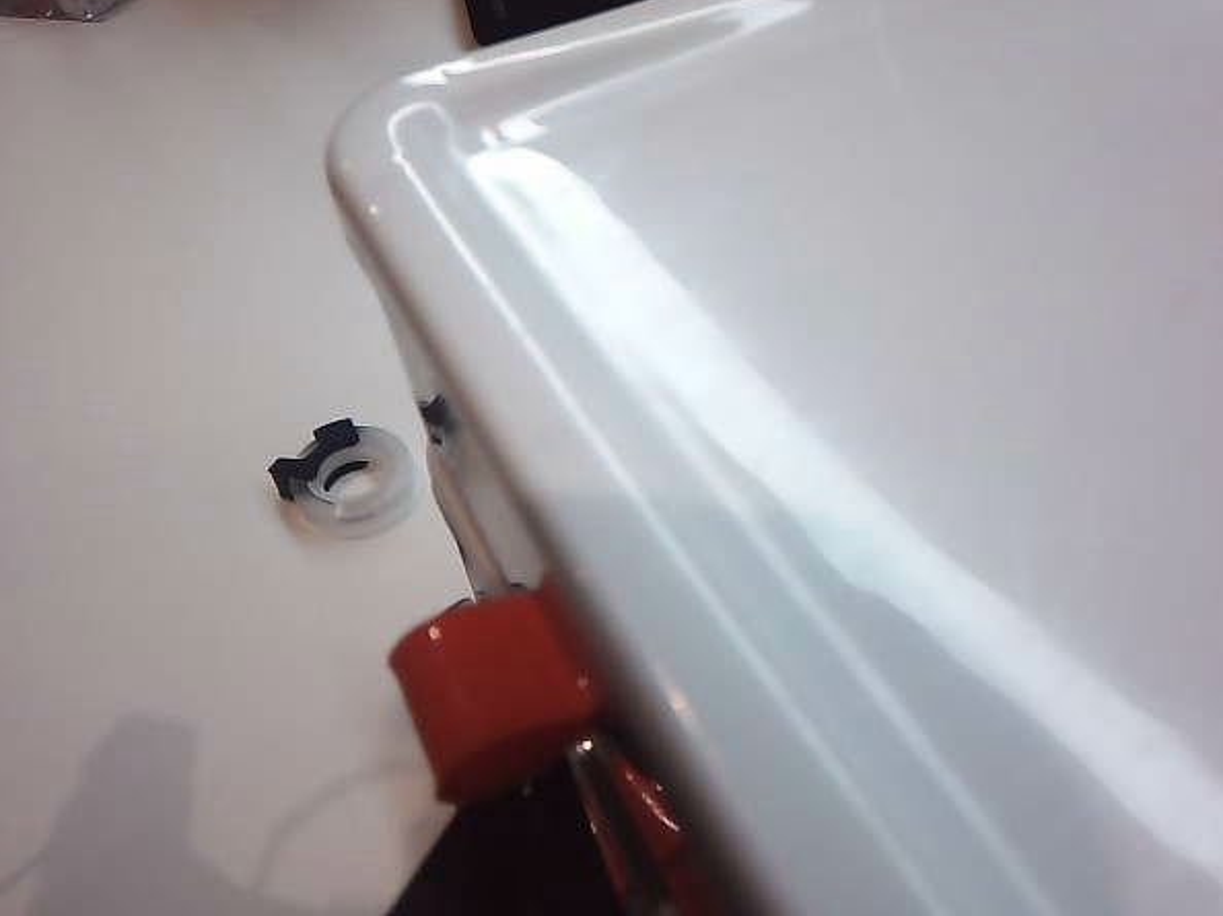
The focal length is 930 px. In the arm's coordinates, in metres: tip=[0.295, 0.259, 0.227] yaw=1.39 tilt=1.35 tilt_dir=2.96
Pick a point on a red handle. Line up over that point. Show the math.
Red handle: pixel (491, 696)
Spot straight below the gripper: below the picture
Gap right in the picture ≈ 0.002 m
Gap up in the picture ≈ -0.015 m (as if seen from straight overhead; perspective puts the point's pixel above the landing spot)
Picture right, in the arm's axes = (cos(yaw), sin(yaw)) = (cos(1.39), sin(1.39)) = (0.180, 0.984)
Picture up, in the arm's axes = (-sin(yaw), cos(yaw)) = (-0.984, 0.180)
Move = gap right × picture right + gap up × picture up = 0.002 × (0.180, 0.984) + (-0.015) × (-0.984, 0.180) = (0.015, -0.001) m
Goal = tip + move = (0.295, 0.259) + (0.015, -0.001) = (0.310, 0.258) m
Distance to move = √(0.015² + (-0.001)²) = 0.015 m
Lined up before moving (within 0.02 m)? 0.015 < 0.02, so yes
